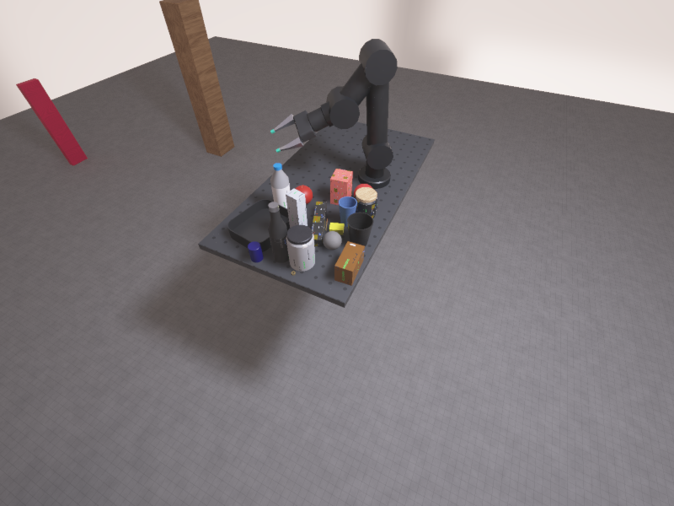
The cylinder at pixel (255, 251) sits 1086 millimeters from the camera.
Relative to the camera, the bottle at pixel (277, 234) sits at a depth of 1026 millimeters.
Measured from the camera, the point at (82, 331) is 1910 millimeters away.
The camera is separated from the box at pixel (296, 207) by 1076 millimeters.
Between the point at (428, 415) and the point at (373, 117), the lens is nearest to the point at (373, 117).
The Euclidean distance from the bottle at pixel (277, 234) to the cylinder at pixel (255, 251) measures 117 millimeters.
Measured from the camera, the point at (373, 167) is 1346 millimeters away.
